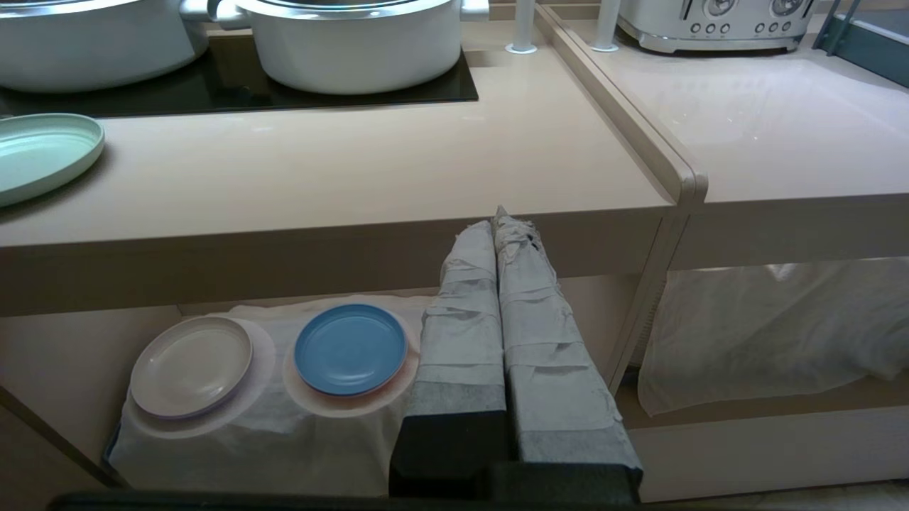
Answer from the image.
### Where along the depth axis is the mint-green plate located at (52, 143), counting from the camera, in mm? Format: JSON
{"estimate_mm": 541}

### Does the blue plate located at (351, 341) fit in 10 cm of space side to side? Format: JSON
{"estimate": false}

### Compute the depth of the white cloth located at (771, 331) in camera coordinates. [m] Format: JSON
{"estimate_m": 0.769}

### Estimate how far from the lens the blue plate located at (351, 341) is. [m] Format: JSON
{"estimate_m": 0.805}

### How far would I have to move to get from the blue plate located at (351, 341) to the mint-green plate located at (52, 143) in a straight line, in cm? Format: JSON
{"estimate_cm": 49.3}

